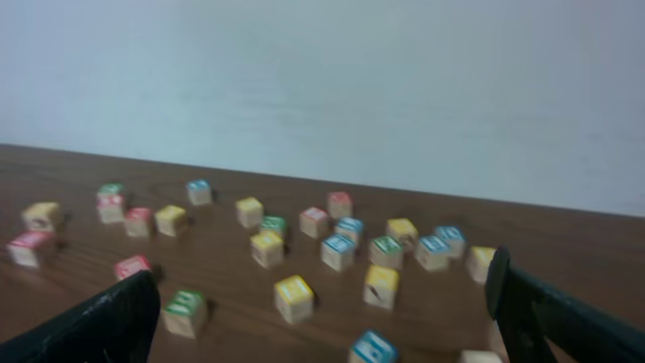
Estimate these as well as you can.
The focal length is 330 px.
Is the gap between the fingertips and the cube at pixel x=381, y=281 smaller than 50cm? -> yep
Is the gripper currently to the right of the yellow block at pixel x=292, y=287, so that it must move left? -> yep
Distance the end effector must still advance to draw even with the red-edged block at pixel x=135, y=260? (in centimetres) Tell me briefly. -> Around 23.2cm forward.
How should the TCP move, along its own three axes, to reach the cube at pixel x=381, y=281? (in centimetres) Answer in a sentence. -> It's 6.7cm right, 17.9cm down and 20.8cm forward.
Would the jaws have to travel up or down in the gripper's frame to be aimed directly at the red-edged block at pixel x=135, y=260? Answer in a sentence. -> The gripper should go down.
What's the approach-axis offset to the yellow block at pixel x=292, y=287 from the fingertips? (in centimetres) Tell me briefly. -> Roughly 19.7cm.
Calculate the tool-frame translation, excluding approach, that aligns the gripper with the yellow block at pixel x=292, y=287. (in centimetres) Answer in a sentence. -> Move the gripper 3.0cm left and 17.8cm down.
